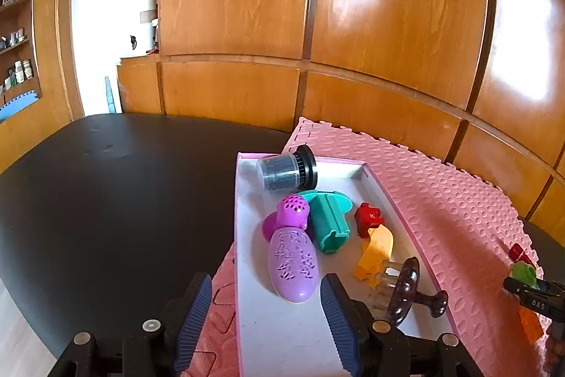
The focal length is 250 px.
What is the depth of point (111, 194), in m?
0.339
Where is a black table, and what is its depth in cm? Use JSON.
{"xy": [107, 193], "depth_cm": 34.0}
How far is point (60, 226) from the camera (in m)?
0.281
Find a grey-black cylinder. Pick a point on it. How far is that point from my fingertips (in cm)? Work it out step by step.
Where the fingertips would meet: at (265, 276), depth: about 13.1 cm
Grey-black cylinder: at (287, 171), depth: about 27.9 cm
Ahead = object depth - fingertip depth = 27.9 - 13.1 = 14.8 cm
Right of the fingertips: about 2.6 cm
Down from the fingertips: about -8.1 cm
Straight-line distance = sqrt(ahead^2 + right^2 + down^2) = sqrt(14.8^2 + 2.6^2 + (-8.1)^2) = 17.1 cm
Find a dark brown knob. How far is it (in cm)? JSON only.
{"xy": [408, 294], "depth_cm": 15.5}
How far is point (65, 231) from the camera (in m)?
0.276
